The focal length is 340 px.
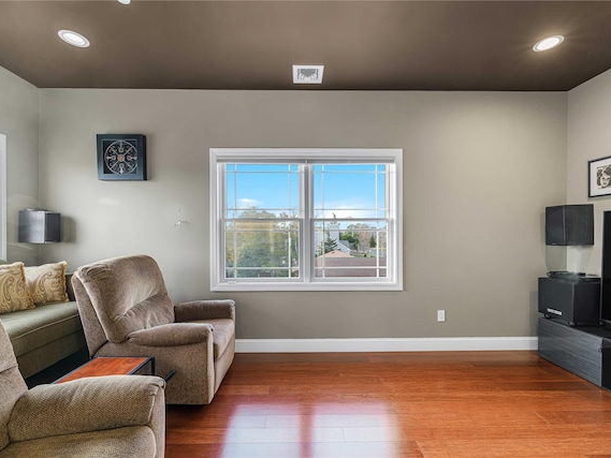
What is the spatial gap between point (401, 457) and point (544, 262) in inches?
107

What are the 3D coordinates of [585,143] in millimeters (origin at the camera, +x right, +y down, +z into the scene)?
(2764, -847, 3343)

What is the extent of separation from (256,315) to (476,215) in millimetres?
2511

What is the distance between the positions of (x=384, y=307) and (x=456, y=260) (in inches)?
35.3

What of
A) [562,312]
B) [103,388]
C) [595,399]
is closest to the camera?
[103,388]

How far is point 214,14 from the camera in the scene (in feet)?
7.46

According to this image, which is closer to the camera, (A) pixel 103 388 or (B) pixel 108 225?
(A) pixel 103 388

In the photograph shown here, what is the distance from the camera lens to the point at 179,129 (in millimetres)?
3457

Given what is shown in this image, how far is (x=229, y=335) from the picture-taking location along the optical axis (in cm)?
283

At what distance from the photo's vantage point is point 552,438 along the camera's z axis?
6.84ft

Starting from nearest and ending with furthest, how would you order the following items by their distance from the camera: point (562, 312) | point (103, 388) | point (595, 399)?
point (103, 388) < point (595, 399) < point (562, 312)

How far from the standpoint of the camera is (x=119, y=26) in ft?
7.88

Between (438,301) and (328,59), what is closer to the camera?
(328,59)

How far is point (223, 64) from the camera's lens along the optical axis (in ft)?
9.64

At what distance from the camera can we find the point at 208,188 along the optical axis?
347 centimetres

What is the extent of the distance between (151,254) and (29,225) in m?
1.11

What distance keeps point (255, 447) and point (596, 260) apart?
11.3 feet

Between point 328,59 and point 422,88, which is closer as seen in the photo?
point 328,59

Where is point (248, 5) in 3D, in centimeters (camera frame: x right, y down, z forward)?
(-37, -145, 220)

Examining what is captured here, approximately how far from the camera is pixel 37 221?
3156 millimetres

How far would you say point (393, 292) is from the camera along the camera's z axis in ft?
11.5

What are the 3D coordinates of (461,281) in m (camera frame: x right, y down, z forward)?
(1.62, 0.55, 3.52)

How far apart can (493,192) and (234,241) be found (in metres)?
2.76
